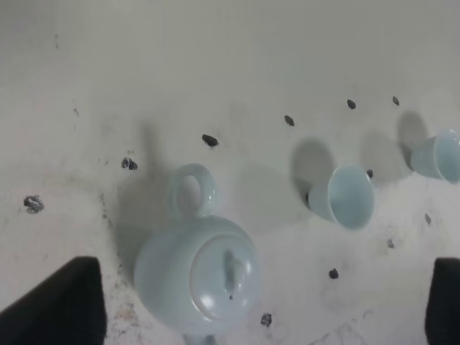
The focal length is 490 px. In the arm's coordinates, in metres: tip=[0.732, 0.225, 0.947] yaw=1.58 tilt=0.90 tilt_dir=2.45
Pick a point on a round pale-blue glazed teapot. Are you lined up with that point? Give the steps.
Round pale-blue glazed teapot: at (195, 276)
Where the gripper would land if it went straight down: (18, 274)
Offset right in the picture ≈ 0.084 m
Offset up in the picture ≈ -0.002 m
Picture right, in the arm's axes = (cos(yaw), sin(yaw)) = (cos(1.58), sin(1.58)) = (-0.009, 1.000)
Picture up, in the arm's axes = (-sin(yaw), cos(yaw)) = (-1.000, -0.009)
Move = offset right × picture right + offset up × picture up = 0.084 × (-0.009, 1.000) + (-0.002) × (-1.000, -0.009) = (0.001, 0.084) m
Target = tip + move = (0.732, 0.225) + (0.001, 0.084) = (0.733, 0.309) m
Length of the move = √(0.001² + 0.084²) = 0.084 m
Lined up (within 0.02 m)? 0.084 ≥ 0.02, so no
